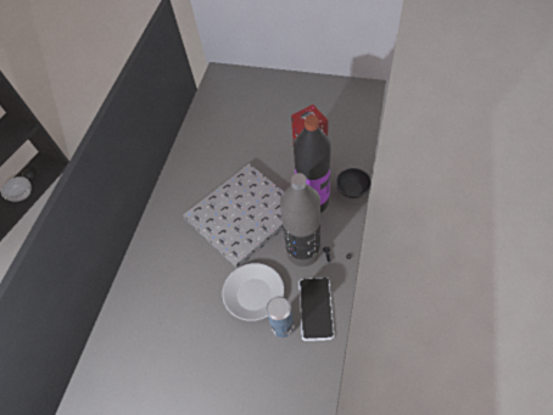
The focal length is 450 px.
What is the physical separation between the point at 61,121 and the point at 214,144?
58.01 inches

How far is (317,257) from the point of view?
1.13m

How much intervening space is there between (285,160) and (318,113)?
24.1 cm

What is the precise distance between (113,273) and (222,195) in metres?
0.41

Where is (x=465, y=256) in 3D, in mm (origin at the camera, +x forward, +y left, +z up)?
(1841, -802, -206)

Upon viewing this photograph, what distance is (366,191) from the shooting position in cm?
120.1

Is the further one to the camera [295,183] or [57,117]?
[57,117]

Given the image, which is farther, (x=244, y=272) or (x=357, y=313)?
(x=357, y=313)

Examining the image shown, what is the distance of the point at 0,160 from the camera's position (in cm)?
195.9

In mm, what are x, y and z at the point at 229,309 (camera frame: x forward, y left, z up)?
(1060, 111, -245)

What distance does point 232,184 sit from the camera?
49.65 inches

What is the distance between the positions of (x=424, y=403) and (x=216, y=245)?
0.99 metres

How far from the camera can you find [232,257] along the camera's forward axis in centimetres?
113.4

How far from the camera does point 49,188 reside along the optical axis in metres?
2.23

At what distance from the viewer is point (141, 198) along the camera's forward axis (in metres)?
1.43

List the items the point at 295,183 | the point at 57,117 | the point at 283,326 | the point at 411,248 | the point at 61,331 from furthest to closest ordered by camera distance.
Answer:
the point at 57,117, the point at 411,248, the point at 61,331, the point at 283,326, the point at 295,183

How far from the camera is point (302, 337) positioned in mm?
1022
